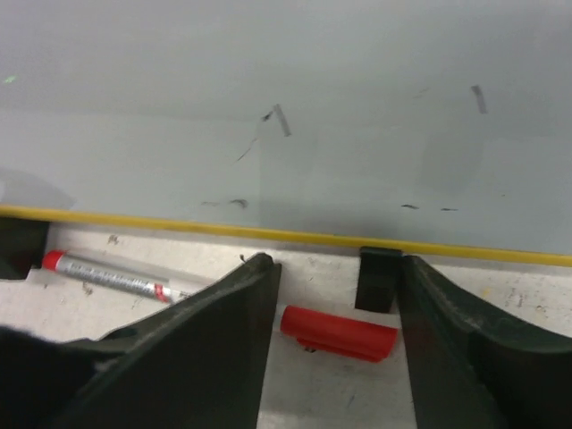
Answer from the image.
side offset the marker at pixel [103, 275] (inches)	left by 4
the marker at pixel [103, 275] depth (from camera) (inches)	6
